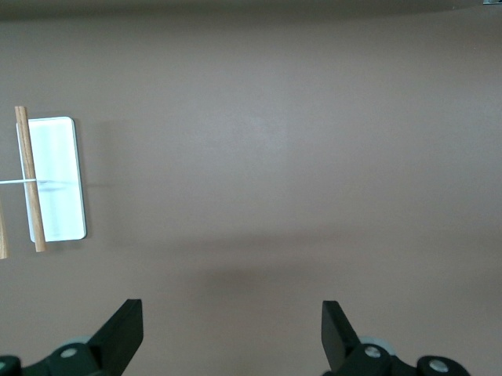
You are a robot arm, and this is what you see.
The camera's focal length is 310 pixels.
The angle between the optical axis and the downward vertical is 3°.
